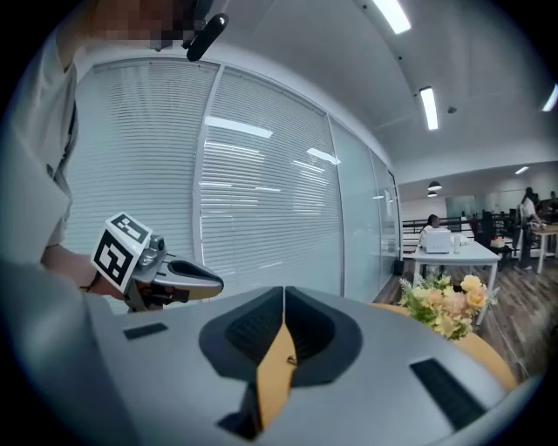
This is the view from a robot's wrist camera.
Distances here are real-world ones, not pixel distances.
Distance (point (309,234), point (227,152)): 71.5 cm
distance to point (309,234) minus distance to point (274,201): 14.3 cm
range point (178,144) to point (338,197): 120.7 cm
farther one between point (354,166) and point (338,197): point (354,166)
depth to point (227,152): 61.4 cm
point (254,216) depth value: 67.9 cm
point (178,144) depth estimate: 48.5 cm
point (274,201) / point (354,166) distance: 119.7 cm
